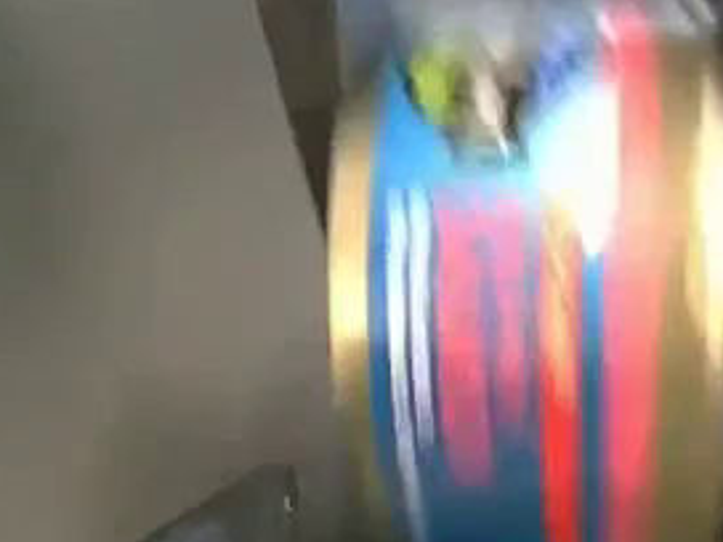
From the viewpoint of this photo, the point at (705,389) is 8.3 cm away.
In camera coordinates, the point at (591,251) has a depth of 8.5 cm.
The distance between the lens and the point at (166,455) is 17.2 cm.
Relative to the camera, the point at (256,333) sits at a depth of 19.3 cm.
